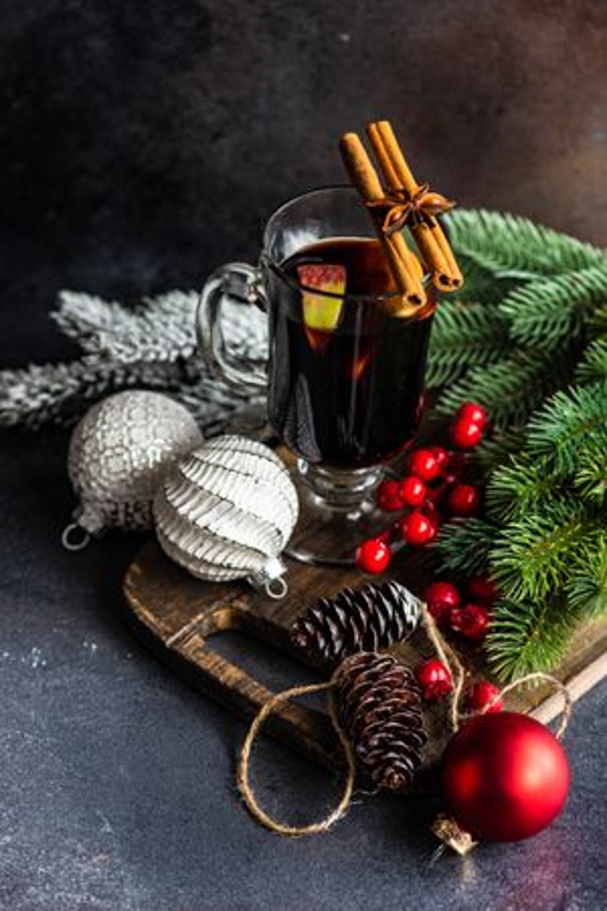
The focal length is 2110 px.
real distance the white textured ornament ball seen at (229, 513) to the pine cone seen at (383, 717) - 113 millimeters
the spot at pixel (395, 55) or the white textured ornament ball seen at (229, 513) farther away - The spot at pixel (395, 55)
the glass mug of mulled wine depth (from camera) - 841 millimeters
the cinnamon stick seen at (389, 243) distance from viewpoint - 829 millimeters
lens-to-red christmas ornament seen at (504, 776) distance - 767 millimeters
